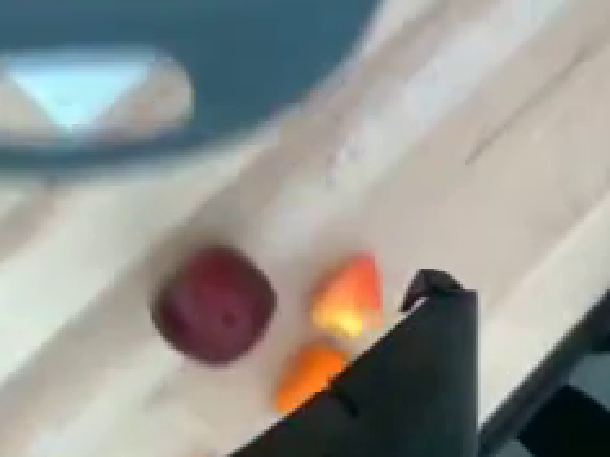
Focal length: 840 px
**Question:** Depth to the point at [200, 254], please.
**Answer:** 34.6 cm

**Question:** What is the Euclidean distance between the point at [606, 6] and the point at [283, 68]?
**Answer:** 30.8 cm

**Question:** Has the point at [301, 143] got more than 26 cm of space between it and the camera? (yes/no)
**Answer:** yes

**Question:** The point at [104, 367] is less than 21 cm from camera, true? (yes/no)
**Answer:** no

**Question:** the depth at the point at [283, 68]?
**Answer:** 14.6 cm

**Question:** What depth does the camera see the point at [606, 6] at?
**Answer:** 39.9 cm

